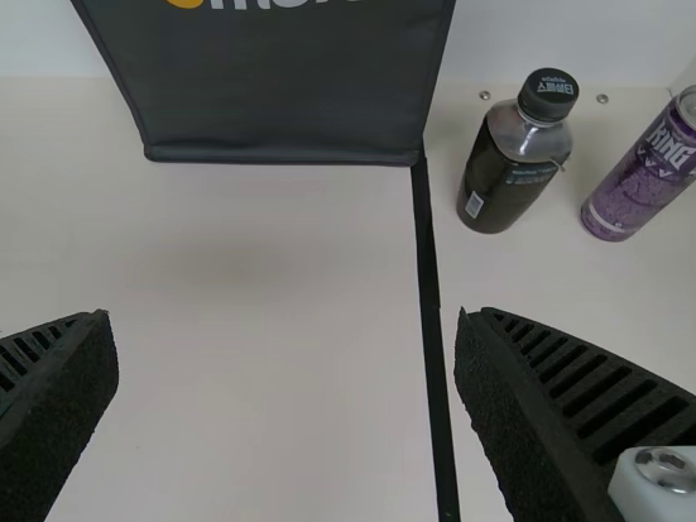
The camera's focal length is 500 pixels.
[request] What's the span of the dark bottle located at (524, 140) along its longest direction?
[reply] 16.3 cm
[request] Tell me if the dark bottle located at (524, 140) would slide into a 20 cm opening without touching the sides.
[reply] yes
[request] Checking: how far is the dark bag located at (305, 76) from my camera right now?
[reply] 44.5 cm
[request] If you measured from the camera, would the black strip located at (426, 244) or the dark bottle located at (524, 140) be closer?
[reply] the dark bottle
